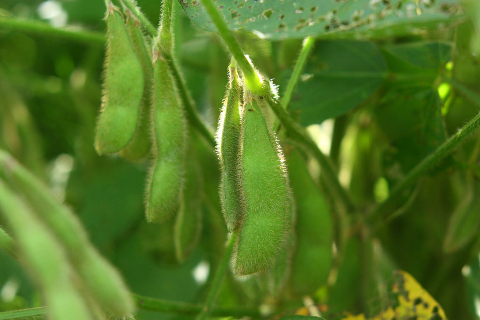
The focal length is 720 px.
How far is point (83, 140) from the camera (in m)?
0.324
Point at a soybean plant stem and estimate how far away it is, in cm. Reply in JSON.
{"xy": [316, 153], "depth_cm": 21.9}
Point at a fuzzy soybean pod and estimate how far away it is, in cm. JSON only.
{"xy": [260, 194], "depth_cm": 18.8}
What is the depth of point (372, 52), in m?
0.246
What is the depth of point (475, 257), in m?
0.249
